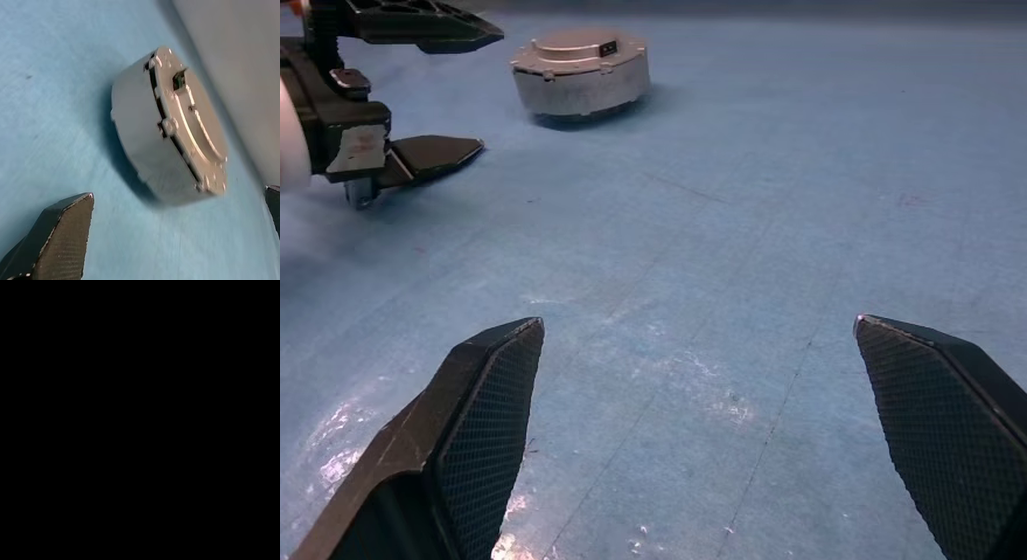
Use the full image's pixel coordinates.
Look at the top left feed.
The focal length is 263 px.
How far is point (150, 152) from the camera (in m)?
0.133
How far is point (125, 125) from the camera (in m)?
0.135
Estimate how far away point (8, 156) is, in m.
0.100
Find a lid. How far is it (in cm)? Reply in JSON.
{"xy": [201, 134], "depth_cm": 14.2}
